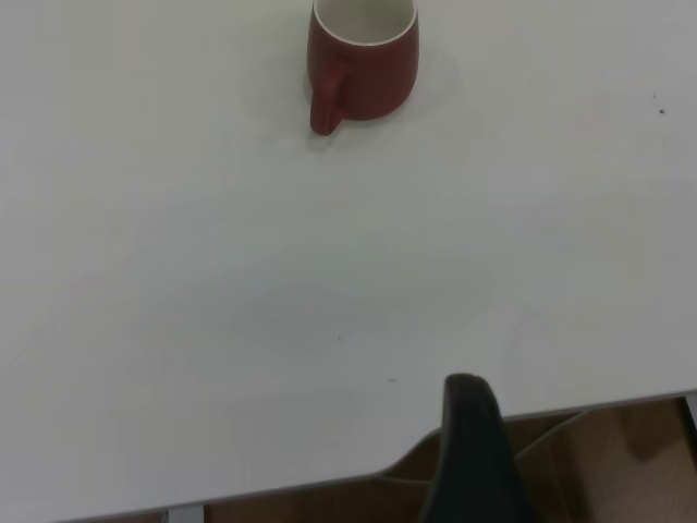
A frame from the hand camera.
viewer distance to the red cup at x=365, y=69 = 0.51 metres.
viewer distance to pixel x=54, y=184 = 0.53 metres.
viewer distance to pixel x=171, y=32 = 0.60 metres.
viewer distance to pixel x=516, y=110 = 0.57 metres.
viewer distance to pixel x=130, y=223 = 0.52 metres.
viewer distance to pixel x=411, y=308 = 0.49 metres.
